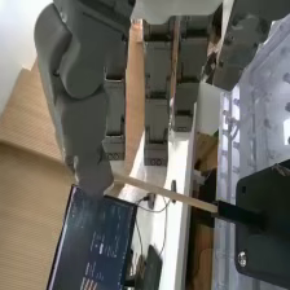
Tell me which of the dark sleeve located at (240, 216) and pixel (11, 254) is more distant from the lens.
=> pixel (11, 254)
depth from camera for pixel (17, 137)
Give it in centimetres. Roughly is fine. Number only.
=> 235
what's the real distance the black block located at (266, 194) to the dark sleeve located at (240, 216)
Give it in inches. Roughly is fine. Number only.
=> 1
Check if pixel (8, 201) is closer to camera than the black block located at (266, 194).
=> Nope
